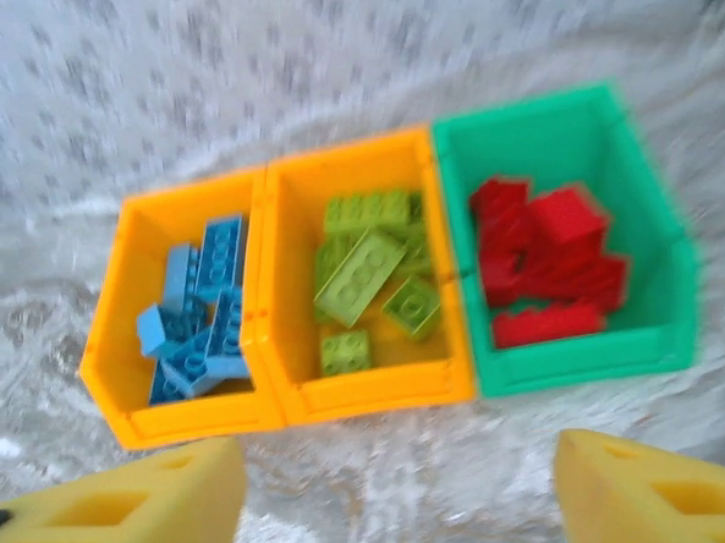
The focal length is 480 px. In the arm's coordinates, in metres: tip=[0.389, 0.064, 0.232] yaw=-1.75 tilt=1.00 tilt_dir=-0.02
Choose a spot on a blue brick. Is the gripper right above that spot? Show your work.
Blue brick: pixel (186, 366)
Going straight down, the gripper lands at: (491, 523)
Offset right in the image ≈ -0.188 m
Offset up in the image ≈ 0.097 m
Image right, in the arm's axes = (cos(yaw), sin(yaw)) = (cos(-1.75), sin(-1.75)) = (-0.178, -0.984)
Image up, in the arm's axes = (-sin(yaw), cos(yaw)) = (0.984, -0.178)
Move = offset right * image right + offset up * image up = -0.188 * (-0.178, -0.984) + 0.097 * (0.984, -0.178) = (0.129, 0.168) m
Target = tip + move = (0.389, 0.064) + (0.129, 0.168) = (0.518, 0.232) m
Distance to move = sqrt(0.129^2 + 0.168^2) = 0.212 m
Lined up (within 0.02 m)? 0.212 >= 0.02, so no
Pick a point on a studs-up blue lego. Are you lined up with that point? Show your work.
Studs-up blue lego: pixel (221, 265)
Going straight down, the gripper lands at: (491, 523)
Offset right in the image ≈ -0.174 m
Offset up in the image ≈ 0.173 m
Image right, in the arm's axes = (cos(yaw), sin(yaw)) = (cos(-1.75), sin(-1.75)) = (-0.178, -0.984)
Image up, in the arm's axes = (-sin(yaw), cos(yaw)) = (0.984, -0.178)
Move = offset right * image right + offset up * image up = -0.174 * (-0.178, -0.984) + 0.173 * (0.984, -0.178) = (0.201, 0.140) m
Target = tip + move = (0.389, 0.064) + (0.201, 0.140) = (0.590, 0.204) m
Distance to move = sqrt(0.201^2 + 0.140^2) = 0.245 m
Lined up (within 0.02 m)? 0.245 >= 0.02, so no
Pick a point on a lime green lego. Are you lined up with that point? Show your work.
Lime green lego: pixel (413, 305)
Going straight down, the gripper lands at: (491, 523)
Offset right in the image ≈ -0.036 m
Offset up in the image ≈ 0.135 m
Image right, in the arm's axes = (cos(yaw), sin(yaw)) = (cos(-1.75), sin(-1.75)) = (-0.178, -0.984)
Image up, in the arm's axes = (-sin(yaw), cos(yaw)) = (0.984, -0.178)
Move = offset right * image right + offset up * image up = -0.036 * (-0.178, -0.984) + 0.135 * (0.984, -0.178) = (0.139, 0.011) m
Target = tip + move = (0.389, 0.064) + (0.139, 0.011) = (0.528, 0.075) m
Distance to move = sqrt(0.139^2 + 0.011^2) = 0.139 m
Lined up (within 0.02 m)? 0.139 >= 0.02, so no
